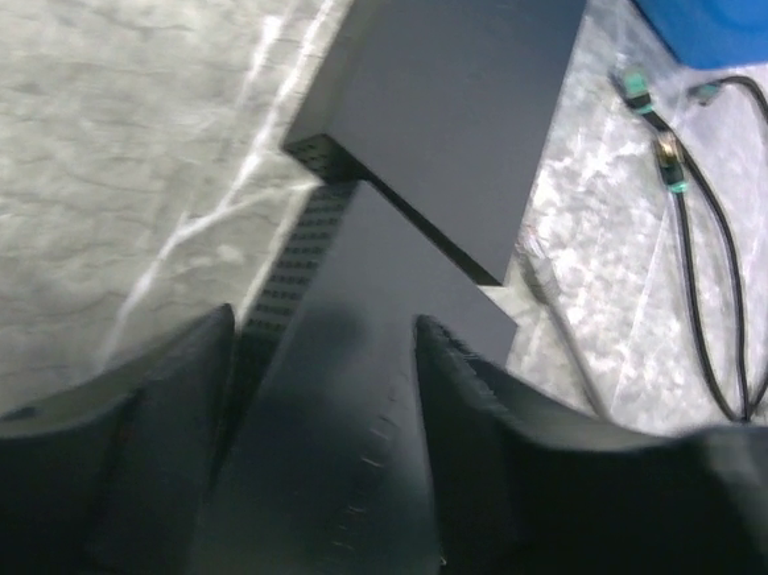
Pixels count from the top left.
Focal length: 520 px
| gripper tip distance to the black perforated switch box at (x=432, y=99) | 8.5 centimetres |
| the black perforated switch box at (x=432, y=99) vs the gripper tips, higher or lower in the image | higher |
